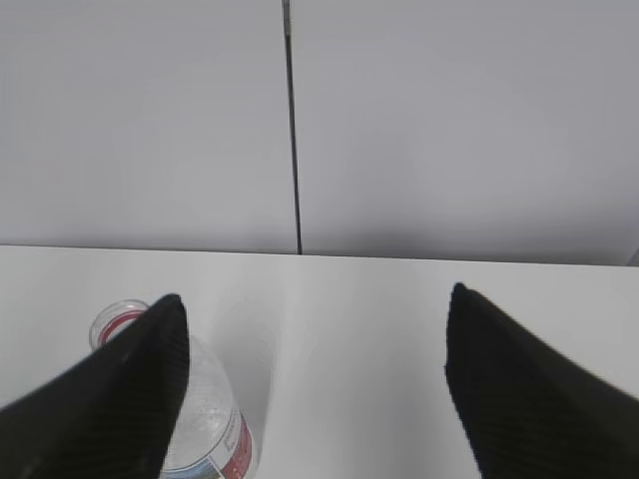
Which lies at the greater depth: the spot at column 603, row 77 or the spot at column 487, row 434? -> The spot at column 603, row 77.
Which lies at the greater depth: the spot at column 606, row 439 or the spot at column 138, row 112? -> The spot at column 138, row 112.
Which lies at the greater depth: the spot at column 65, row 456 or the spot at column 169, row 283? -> The spot at column 169, row 283.
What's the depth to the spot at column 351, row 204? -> Roughly 47.2 cm.
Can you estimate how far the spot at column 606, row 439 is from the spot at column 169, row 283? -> Roughly 46.5 cm.
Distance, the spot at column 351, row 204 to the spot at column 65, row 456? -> Roughly 41.5 cm.
